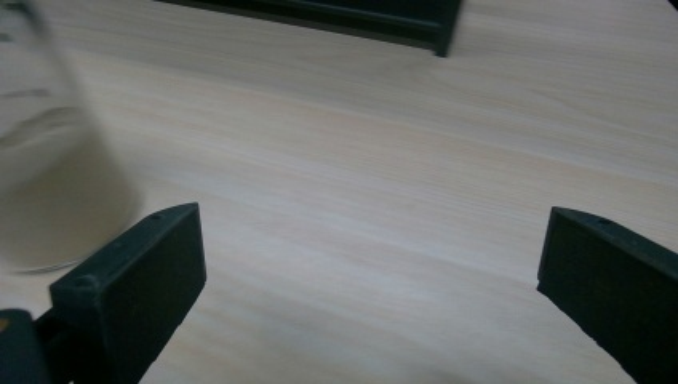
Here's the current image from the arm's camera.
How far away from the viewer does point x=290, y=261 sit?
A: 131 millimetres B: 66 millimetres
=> A
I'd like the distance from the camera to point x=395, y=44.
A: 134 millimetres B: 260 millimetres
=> B
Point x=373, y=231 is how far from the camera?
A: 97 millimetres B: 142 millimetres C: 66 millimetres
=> B
